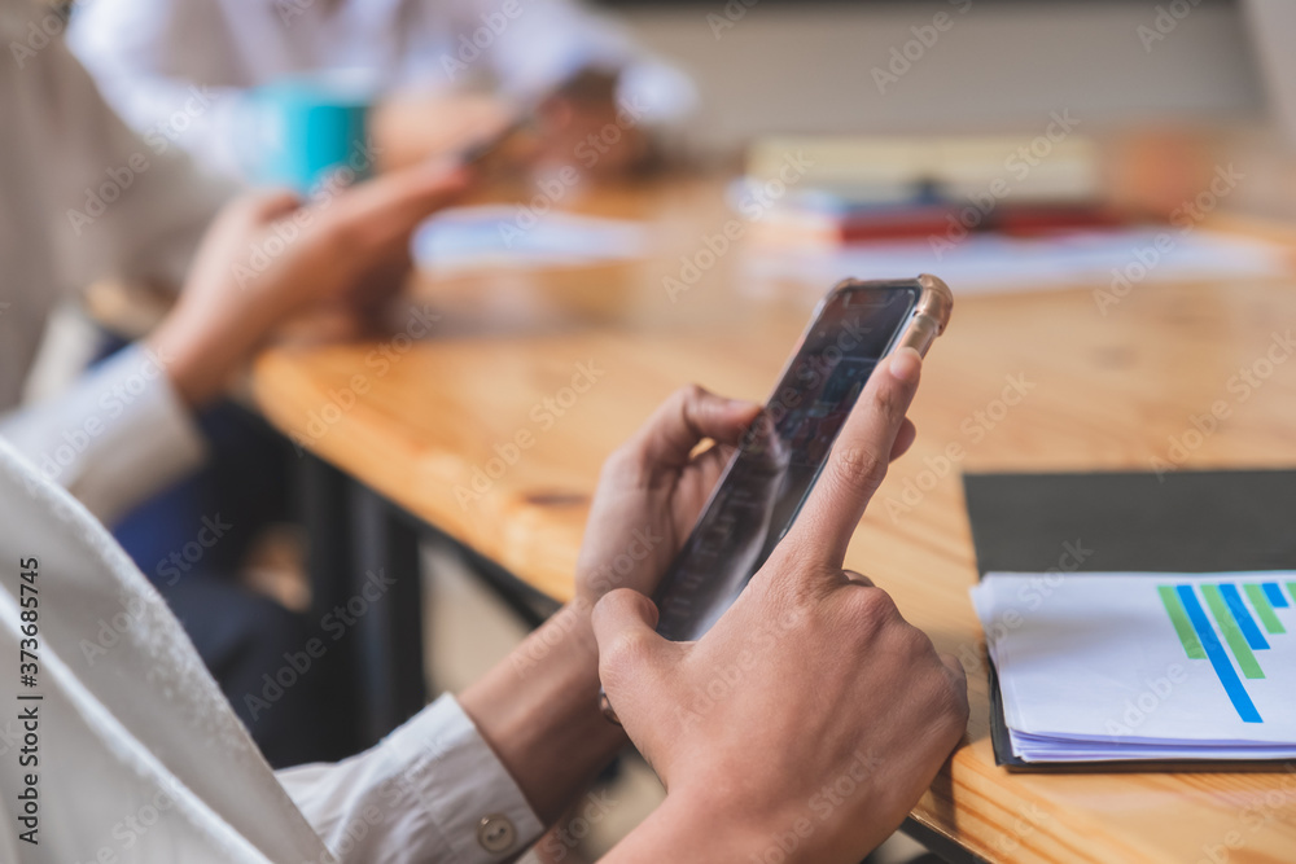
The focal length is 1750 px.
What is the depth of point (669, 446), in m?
0.522
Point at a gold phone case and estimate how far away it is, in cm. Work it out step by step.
Location: (910, 336)
Endpoints: (599, 705), (929, 277)
Apparent span = sqrt((929 - 599)^2 + (705 - 277)^2) = 540 px
True span: about 14.6 cm
Depth = focal length * true span / apparent span = 1750 * 14.6 / 540 = 47.3 cm
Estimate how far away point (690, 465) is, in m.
0.531
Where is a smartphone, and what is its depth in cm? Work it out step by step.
Location: (793, 443)
Endpoints: (664, 635), (923, 275)
Apparent span = sqrt((923 - 664)^2 + (635 - 275)^2) = 443 px
True span: about 12.4 cm
Depth = focal length * true span / apparent span = 1750 * 12.4 / 443 = 49.0 cm
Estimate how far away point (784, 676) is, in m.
0.430
